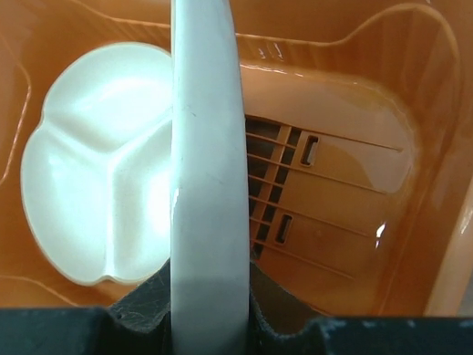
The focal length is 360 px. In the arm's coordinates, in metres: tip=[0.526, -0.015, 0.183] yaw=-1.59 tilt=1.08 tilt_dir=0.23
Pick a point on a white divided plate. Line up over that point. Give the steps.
White divided plate: pixel (96, 168)
Spot straight below the gripper: (292, 254)
Offset right in the image: about -0.160 m
Offset up in the image: about 0.076 m
Image right, in the arm's axes = (cos(yaw), sin(yaw)) = (cos(-1.59), sin(-1.59)) = (-0.019, -1.000)
Image up, in the arm's axes = (-sin(yaw), cos(yaw)) = (1.000, -0.019)
Move = offset right * image right + offset up * image up = -0.160 * (-0.019, -1.000) + 0.076 * (1.000, -0.019) = (0.079, 0.159) m
Goal = tip + move = (0.526, -0.015) + (0.079, 0.159) = (0.605, 0.144) m
Length of the move = sqrt(0.079^2 + 0.159^2) = 0.178 m
Lined up before the move (within 0.02 m)? 0.178 >= 0.02, so no
